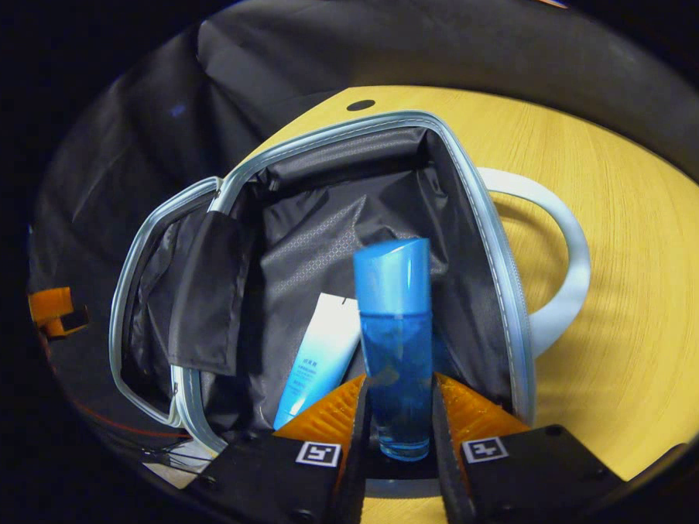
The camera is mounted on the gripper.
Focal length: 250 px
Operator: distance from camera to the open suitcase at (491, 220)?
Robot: about 118 millimeters
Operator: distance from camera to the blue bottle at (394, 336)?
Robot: about 102 millimeters
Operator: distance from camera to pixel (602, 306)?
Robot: about 136 millimeters
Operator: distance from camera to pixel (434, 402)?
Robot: about 93 millimeters
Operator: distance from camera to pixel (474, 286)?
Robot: about 130 millimeters
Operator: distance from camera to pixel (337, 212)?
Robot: about 252 millimeters
